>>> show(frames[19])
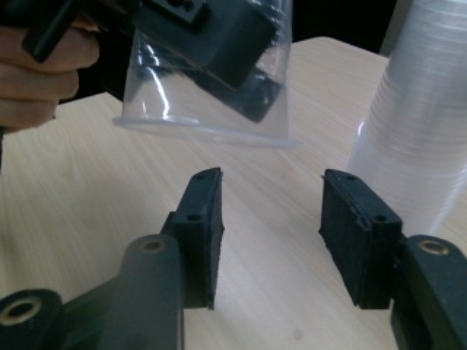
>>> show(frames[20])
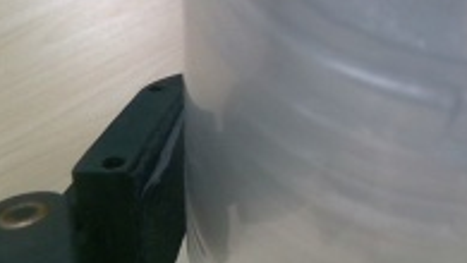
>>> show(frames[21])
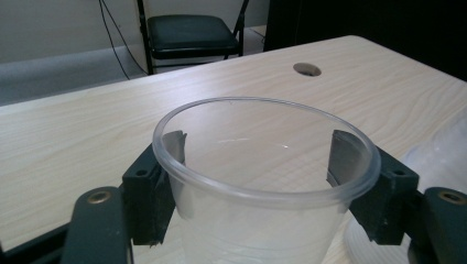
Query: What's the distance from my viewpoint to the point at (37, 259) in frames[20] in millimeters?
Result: ~62 mm
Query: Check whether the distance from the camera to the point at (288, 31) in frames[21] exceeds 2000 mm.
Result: no
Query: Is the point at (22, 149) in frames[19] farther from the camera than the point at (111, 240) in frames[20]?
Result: yes
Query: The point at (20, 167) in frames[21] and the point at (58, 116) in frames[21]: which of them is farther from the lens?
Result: the point at (58, 116) in frames[21]
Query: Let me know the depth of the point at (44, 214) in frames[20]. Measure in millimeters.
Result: ~69 mm
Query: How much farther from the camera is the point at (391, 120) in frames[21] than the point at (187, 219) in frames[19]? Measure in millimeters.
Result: 247 mm
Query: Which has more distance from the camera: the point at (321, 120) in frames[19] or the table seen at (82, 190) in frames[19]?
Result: the point at (321, 120) in frames[19]
